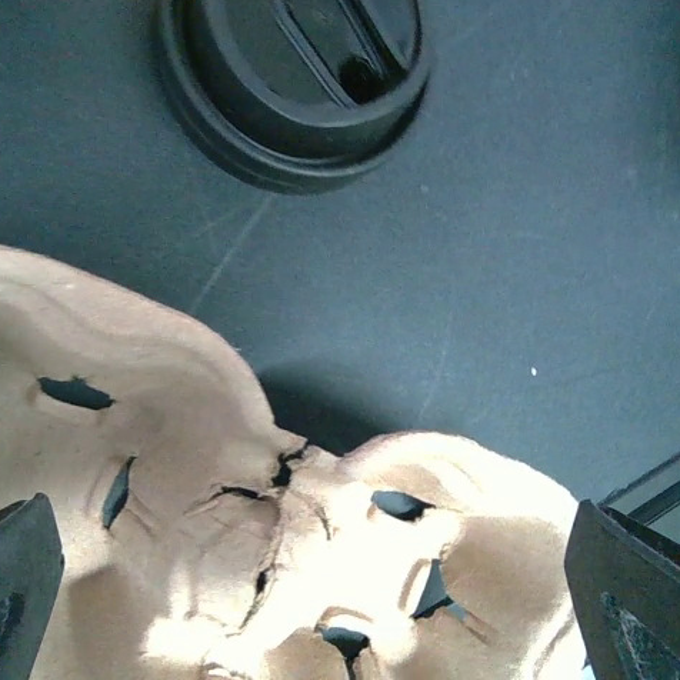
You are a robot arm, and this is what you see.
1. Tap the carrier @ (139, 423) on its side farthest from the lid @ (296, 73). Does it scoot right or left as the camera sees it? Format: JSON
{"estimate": "right"}
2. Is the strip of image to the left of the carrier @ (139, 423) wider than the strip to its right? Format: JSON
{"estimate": "no"}
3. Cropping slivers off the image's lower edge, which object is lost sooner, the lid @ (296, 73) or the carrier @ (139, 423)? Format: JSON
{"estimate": "the carrier"}
